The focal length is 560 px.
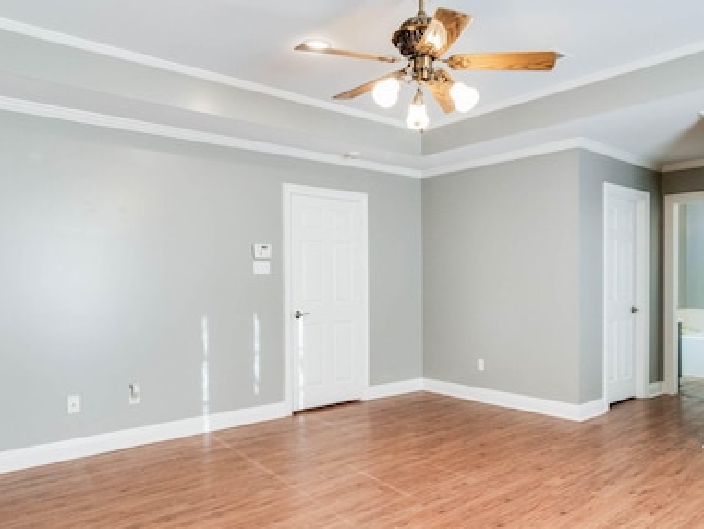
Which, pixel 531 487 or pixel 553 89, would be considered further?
pixel 553 89

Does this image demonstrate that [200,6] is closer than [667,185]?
Yes

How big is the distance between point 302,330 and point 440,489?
2431 mm

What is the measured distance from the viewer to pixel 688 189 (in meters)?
5.76

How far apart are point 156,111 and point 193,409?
238cm

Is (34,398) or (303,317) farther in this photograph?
(303,317)

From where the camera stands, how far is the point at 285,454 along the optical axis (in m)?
4.16

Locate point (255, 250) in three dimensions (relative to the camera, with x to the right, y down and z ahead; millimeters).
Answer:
(-857, -114, 5143)

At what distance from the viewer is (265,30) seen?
11.4 feet

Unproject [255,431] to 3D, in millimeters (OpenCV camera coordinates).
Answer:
(-815, 1445, 4780)

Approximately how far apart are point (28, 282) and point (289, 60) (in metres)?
2.40

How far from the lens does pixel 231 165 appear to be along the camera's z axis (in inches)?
199

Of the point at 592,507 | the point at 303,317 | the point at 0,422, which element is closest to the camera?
the point at 592,507

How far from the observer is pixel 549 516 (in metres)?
2.93

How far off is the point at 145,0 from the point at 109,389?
2766 millimetres

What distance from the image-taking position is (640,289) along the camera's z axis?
5.74m

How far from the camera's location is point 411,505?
314 centimetres

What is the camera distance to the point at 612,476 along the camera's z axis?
349 cm

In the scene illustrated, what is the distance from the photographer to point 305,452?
165 inches

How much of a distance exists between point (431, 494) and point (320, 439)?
1441 millimetres

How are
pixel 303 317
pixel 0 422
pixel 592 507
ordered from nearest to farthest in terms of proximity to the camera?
pixel 592 507 < pixel 0 422 < pixel 303 317

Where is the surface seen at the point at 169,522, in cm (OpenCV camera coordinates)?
(-99, 141, 305)

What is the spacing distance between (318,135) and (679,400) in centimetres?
457
